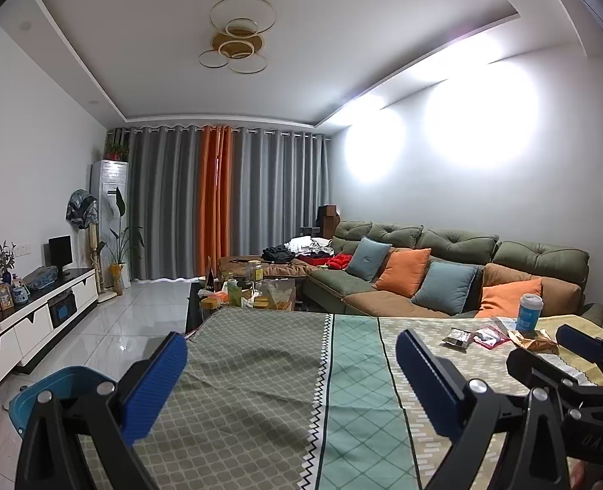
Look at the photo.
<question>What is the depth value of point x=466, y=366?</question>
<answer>about 0.29 m</answer>
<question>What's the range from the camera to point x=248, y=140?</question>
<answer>about 3.67 m</answer>
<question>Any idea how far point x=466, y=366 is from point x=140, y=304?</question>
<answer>about 2.90 m</answer>
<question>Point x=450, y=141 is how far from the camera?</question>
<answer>about 1.90 m</answer>
